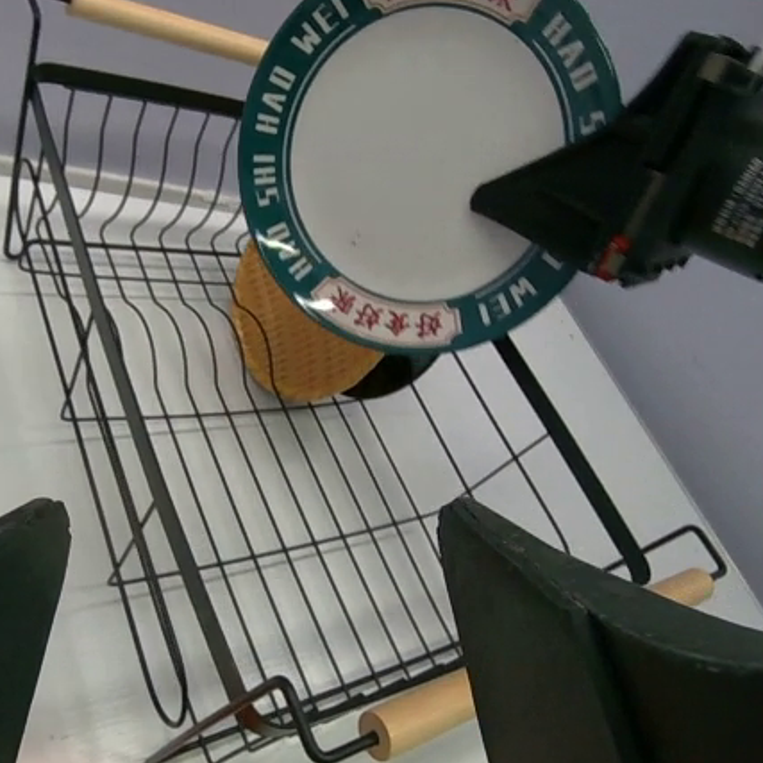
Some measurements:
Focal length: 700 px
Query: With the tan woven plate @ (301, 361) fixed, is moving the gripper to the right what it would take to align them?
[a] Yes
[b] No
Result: a
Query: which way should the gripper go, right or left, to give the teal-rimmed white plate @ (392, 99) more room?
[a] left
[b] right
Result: a
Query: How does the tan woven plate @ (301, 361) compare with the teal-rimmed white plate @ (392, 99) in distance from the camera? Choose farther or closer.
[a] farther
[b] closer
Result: a
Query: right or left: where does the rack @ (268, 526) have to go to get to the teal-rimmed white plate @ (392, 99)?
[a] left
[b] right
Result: b
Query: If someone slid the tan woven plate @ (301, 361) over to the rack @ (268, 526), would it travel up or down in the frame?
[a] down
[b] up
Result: a
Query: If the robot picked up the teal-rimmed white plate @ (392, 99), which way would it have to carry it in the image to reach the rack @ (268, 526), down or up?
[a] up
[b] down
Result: b
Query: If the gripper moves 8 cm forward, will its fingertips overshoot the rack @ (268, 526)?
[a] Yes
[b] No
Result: b
